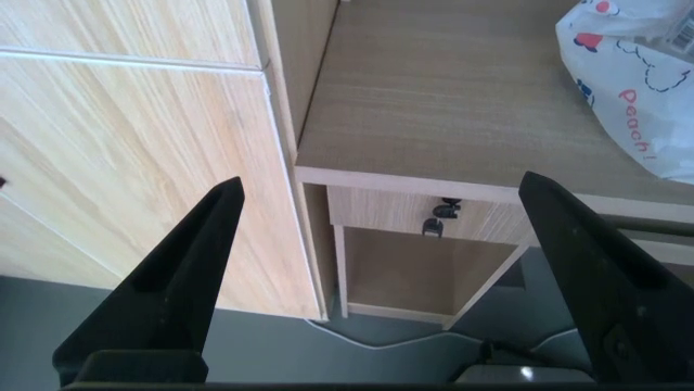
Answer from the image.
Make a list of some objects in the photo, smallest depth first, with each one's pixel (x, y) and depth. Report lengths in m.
1. white plastic bag: [631, 61]; 0.347 m
2. wooden cabinet: [119, 117]; 0.358 m
3. wooden desk: [414, 103]; 0.432 m
4. wooden cabinet: [387, 266]; 0.960 m

